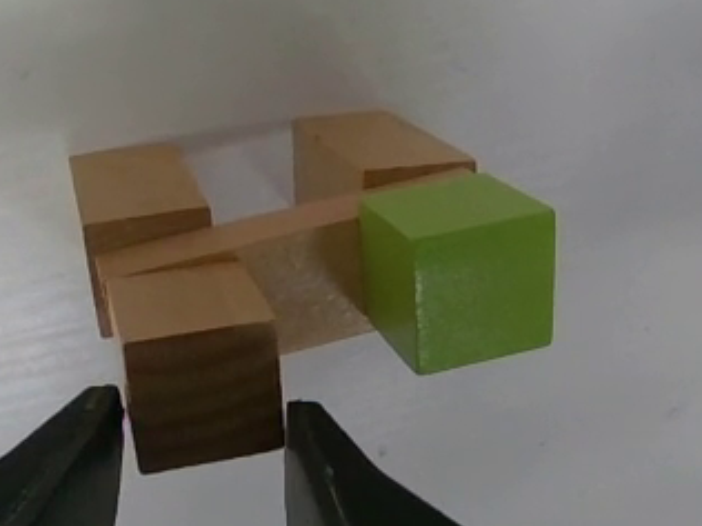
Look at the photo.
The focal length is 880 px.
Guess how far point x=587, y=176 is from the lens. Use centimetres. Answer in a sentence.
In camera coordinates, point x=587, y=176 has a depth of 25 centimetres.

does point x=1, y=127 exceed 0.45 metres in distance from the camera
no

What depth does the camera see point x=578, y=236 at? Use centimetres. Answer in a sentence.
The camera sees point x=578, y=236 at a depth of 26 centimetres.

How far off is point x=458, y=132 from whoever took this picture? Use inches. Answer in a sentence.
The z-distance from the camera to point x=458, y=132 is 9 inches.

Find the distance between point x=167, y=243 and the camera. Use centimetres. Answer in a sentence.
The distance from the camera to point x=167, y=243 is 16 centimetres.

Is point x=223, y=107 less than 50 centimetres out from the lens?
yes

